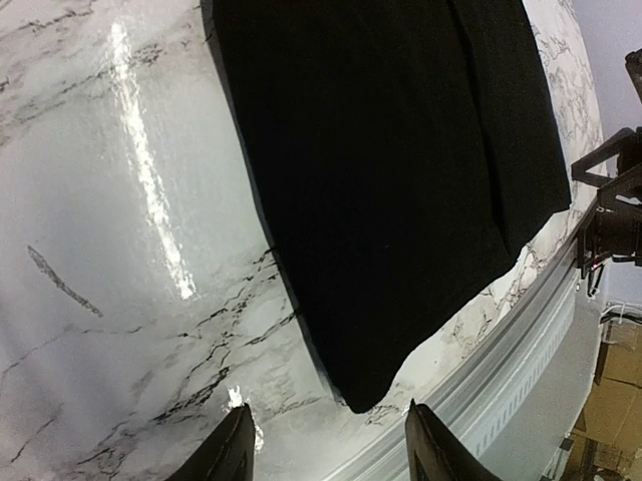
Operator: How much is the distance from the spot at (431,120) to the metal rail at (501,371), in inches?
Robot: roughly 7.5 in
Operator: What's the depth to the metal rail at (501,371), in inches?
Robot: roughly 8.8 in
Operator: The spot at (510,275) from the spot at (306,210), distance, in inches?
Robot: roughly 6.6 in
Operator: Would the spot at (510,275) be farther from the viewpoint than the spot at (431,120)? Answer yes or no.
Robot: yes
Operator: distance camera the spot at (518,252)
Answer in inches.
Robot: roughly 7.8 in
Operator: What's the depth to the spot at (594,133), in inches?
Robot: roughly 15.2 in
